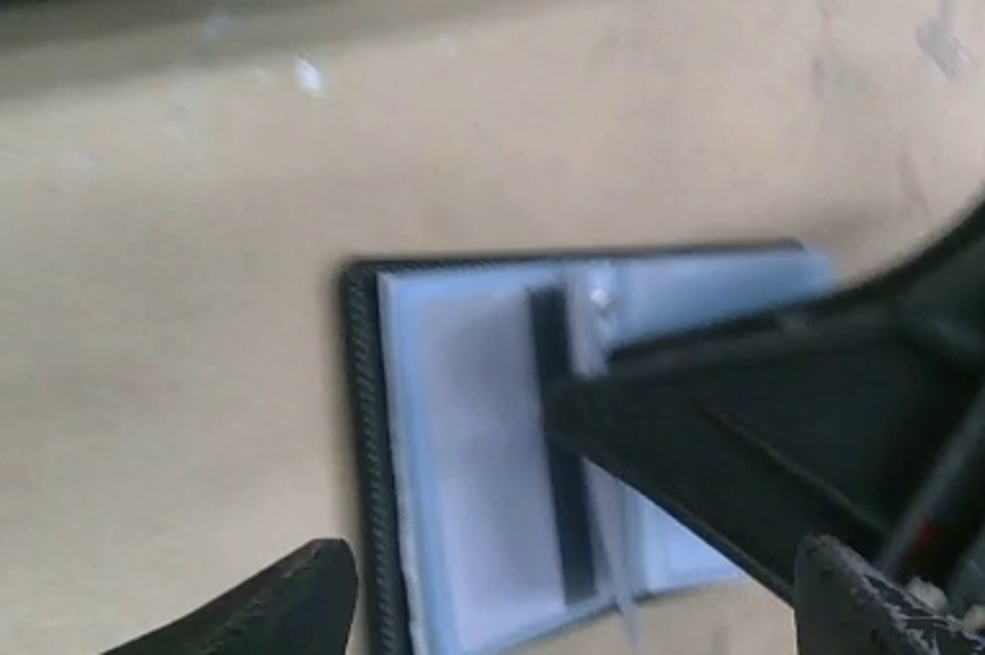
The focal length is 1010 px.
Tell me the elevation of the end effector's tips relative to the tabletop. about 10.3 cm
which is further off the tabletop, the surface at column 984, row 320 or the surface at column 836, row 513 the surface at column 984, row 320
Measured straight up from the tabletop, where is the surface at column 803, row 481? about 8.9 cm
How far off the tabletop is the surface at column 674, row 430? about 6.4 cm
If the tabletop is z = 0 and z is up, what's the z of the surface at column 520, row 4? about 0.0 cm
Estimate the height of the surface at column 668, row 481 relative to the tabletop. about 6.2 cm
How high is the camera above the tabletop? about 21.6 cm
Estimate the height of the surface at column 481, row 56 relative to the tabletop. about 0.0 cm
